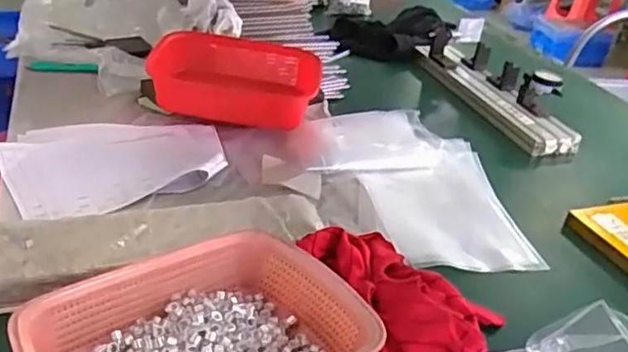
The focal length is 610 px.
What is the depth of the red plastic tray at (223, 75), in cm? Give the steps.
Edge pixels: (145, 67), (319, 90)
Physical size: about 32.1 cm
Size in pixels = sqrt((319 - 145)^2 + (90 - 67)^2) = 176 px
Distance = focal length * physical size / size in pixels = 610 * 32.1 / 176 = 111.3 cm
